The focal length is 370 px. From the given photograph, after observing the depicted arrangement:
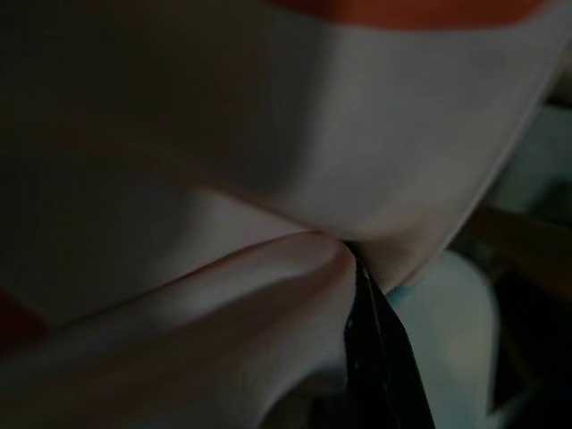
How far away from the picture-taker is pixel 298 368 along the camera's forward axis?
6.6 cm

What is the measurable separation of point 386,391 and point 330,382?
0.01 m

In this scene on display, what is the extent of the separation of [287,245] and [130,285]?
33 mm

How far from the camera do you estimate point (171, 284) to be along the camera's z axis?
2.85 inches

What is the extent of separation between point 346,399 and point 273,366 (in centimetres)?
1.6

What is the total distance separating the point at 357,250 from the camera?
8.5cm

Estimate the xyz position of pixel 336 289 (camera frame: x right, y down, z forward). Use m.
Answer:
(0.010, 0.016, 0.077)

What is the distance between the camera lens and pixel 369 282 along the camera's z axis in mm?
81

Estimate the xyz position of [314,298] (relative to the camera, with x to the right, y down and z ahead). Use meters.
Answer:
(0.005, 0.017, 0.073)

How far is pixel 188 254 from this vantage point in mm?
75

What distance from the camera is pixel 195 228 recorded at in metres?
0.08

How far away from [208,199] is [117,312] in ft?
0.09

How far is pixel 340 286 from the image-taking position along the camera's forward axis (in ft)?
0.25

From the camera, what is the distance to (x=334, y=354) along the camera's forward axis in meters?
0.07

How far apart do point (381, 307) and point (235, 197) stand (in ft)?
0.13

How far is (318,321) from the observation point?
0.232 feet

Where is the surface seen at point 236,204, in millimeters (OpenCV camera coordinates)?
(-11, -2, 78)
